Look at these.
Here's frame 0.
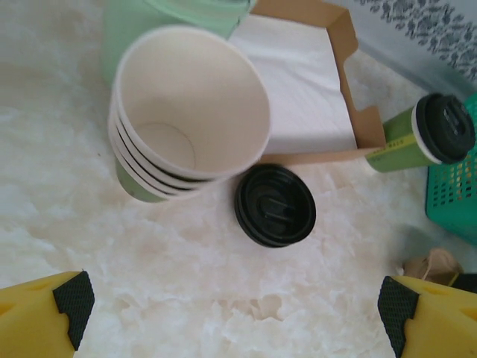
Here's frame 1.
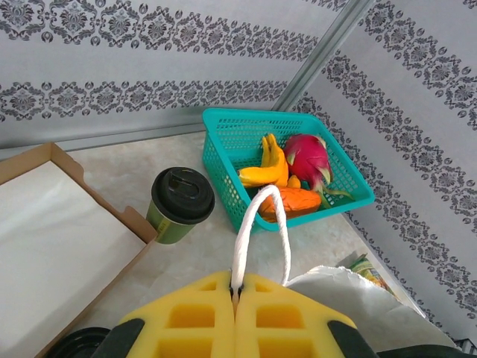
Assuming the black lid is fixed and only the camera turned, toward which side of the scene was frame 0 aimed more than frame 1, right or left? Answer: left
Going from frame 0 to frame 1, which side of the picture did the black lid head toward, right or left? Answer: left
